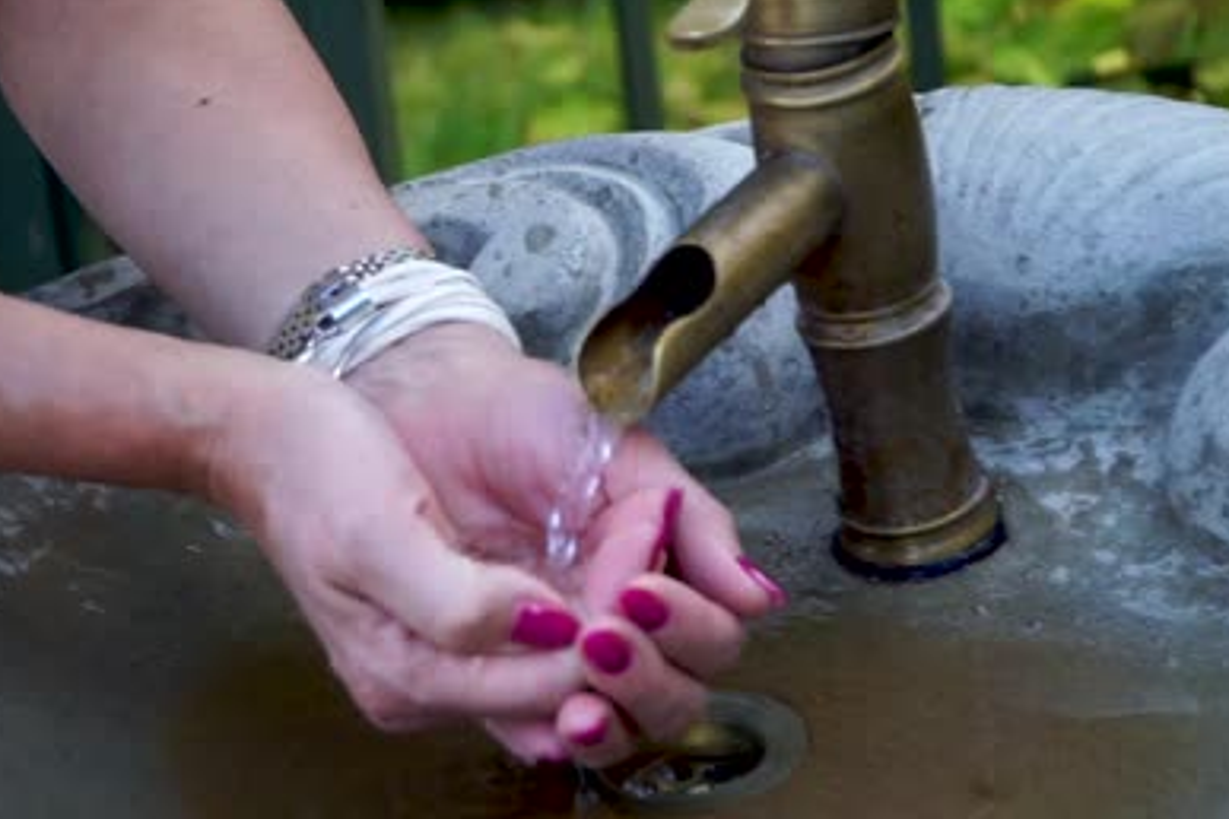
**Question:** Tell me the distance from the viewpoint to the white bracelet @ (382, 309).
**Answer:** 1.29 m

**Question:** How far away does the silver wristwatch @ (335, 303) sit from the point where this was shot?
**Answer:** 1.30 m

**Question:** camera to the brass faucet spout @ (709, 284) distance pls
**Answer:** 1.21 m

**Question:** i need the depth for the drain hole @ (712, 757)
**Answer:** 1.29 m

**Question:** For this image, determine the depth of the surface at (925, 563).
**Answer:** 1.34 m

